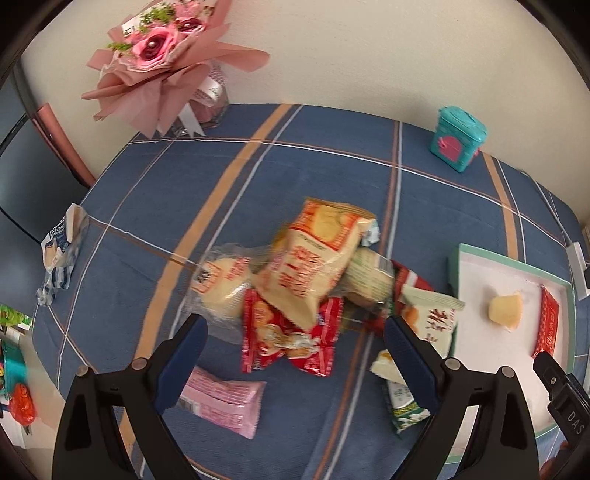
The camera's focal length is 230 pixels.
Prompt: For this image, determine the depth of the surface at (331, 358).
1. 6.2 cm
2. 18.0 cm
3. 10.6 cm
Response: 2.

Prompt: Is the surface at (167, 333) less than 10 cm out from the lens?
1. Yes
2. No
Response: 2.

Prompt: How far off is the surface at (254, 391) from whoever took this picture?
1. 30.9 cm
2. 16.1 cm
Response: 2.

